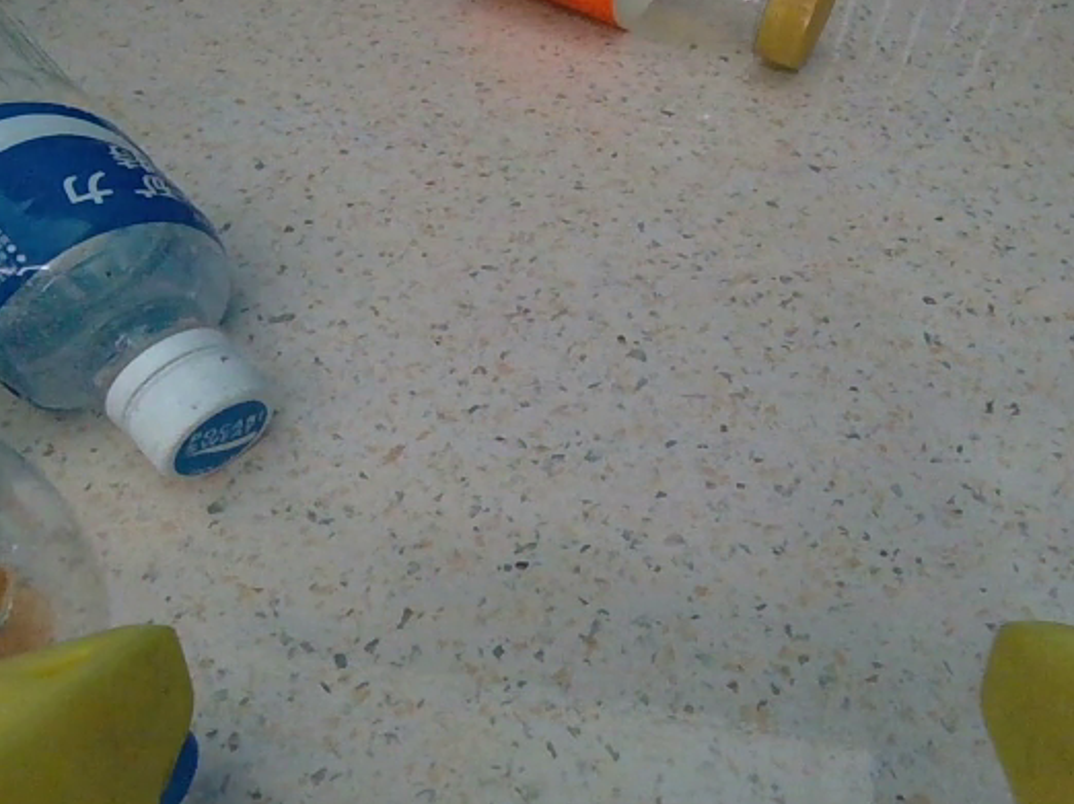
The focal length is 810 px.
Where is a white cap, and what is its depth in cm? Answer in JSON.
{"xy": [190, 404], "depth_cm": 17.5}
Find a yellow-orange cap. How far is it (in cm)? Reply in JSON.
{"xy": [799, 9], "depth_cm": 28.6}
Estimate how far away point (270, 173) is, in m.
0.27
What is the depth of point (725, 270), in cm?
24.5
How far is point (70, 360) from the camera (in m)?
0.18
